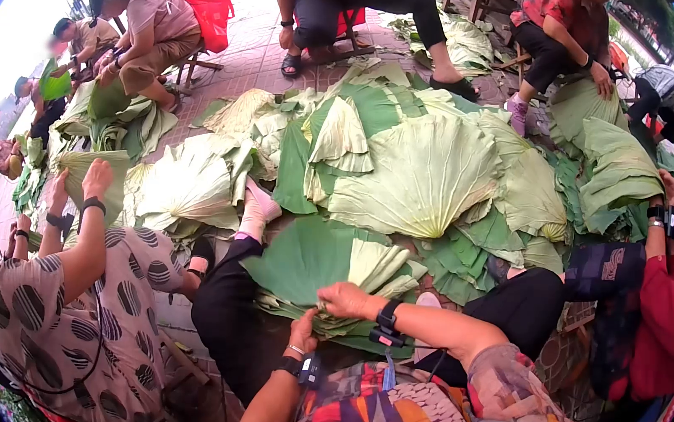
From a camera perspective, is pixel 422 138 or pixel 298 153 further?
pixel 298 153

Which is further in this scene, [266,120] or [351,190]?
[266,120]

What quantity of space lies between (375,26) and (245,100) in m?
0.924

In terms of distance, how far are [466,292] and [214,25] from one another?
5.223 ft

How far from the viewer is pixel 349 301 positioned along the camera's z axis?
45.9 centimetres

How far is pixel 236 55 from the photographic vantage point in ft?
4.079

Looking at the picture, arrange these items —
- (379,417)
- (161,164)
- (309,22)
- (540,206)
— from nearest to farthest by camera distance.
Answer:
(379,417) < (540,206) < (309,22) < (161,164)

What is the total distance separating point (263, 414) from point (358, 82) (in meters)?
1.059

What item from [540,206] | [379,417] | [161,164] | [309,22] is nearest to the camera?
[379,417]

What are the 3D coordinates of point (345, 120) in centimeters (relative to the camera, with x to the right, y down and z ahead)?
(2.9, -29.1, 79.4)

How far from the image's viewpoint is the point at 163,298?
735 mm

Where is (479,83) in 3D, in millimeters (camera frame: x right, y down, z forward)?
(693, -616, 998)

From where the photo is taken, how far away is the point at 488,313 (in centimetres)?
35.8

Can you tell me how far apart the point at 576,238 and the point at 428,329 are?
28.87 inches

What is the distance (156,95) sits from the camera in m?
0.942

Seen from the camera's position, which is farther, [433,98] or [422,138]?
[433,98]

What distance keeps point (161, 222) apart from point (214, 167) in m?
0.291

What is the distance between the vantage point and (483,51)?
109.9 cm

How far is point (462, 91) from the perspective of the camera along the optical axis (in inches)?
36.44

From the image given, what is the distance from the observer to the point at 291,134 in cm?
87.5

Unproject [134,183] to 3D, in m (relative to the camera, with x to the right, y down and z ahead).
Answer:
(-0.951, -0.130, 0.932)

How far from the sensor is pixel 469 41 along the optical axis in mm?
1121

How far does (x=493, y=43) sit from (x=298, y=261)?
73.20 inches
